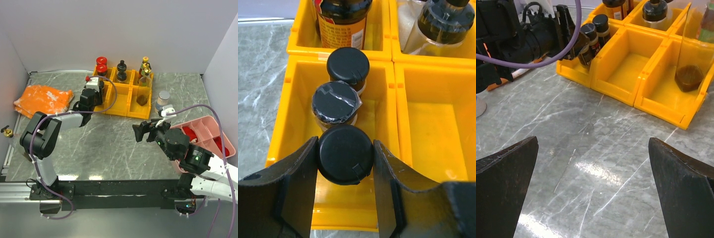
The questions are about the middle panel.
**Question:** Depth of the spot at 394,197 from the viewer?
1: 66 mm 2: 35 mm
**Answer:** 1

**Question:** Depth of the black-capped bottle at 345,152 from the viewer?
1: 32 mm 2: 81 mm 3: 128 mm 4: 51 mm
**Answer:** 3

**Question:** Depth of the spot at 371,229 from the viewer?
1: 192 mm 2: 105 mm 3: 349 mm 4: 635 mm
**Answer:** 1

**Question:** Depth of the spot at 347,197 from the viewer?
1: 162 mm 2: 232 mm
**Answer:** 2

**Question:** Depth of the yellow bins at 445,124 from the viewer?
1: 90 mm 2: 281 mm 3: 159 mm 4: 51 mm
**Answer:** 2

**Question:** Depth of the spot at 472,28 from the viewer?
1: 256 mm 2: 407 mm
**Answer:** 1

